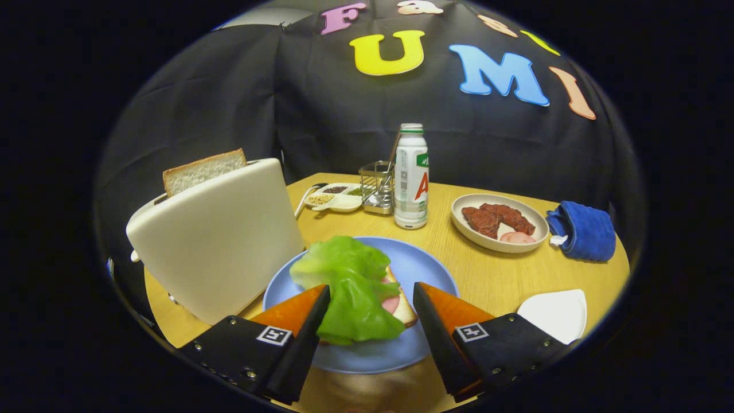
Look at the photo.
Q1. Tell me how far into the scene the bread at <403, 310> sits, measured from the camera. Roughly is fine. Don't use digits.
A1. Fifteen centimetres

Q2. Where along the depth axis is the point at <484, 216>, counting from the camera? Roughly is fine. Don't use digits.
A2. Thirty-one centimetres

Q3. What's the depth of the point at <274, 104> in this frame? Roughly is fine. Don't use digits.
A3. Sixty-six centimetres

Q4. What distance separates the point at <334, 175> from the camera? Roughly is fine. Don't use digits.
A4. Seventy-one centimetres

